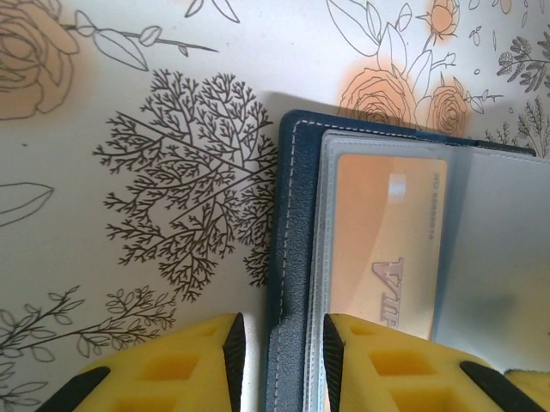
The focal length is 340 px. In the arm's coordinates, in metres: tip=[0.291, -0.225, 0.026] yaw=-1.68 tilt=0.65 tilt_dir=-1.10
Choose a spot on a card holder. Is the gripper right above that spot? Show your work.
Card holder: pixel (288, 257)
Where the gripper would land: (274, 321)
Offset right in the picture ≈ 0.004 m
Offset up in the picture ≈ 0.019 m
Picture right, in the arm's axes = (cos(yaw), sin(yaw)) = (cos(-1.68), sin(-1.68)) = (-0.109, -0.994)
Picture up, in the arm's axes = (-sin(yaw), cos(yaw)) = (0.994, -0.109)
Move = offset right × picture right + offset up × picture up = 0.004 × (-0.109, -0.994) + 0.019 × (0.994, -0.109) = (0.018, -0.006) m
Goal = tip + move = (0.291, -0.225) + (0.018, -0.006) = (0.309, -0.231) m
Length of the move = √(0.018² + (-0.006)²) = 0.019 m
Lined up (within 0.02 m)? 0.019 < 0.02, so yes
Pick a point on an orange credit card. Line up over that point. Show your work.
Orange credit card: pixel (388, 240)
Where the gripper would land: (274, 321)
Offset right in the picture ≈ 0.041 m
Offset up in the picture ≈ 0.021 m
Picture right, in the arm's axes = (cos(yaw), sin(yaw)) = (cos(-1.68), sin(-1.68)) = (-0.109, -0.994)
Picture up, in the arm's axes = (-sin(yaw), cos(yaw)) = (0.994, -0.109)
Move = offset right × picture right + offset up × picture up = 0.041 × (-0.109, -0.994) + 0.021 × (0.994, -0.109) = (0.016, -0.043) m
Goal = tip + move = (0.291, -0.225) + (0.016, -0.043) = (0.307, -0.268) m
Length of the move = √(0.016² + (-0.043)²) = 0.046 m
Lined up already (within 0.02 m)? 0.046 ≥ 0.02, so no
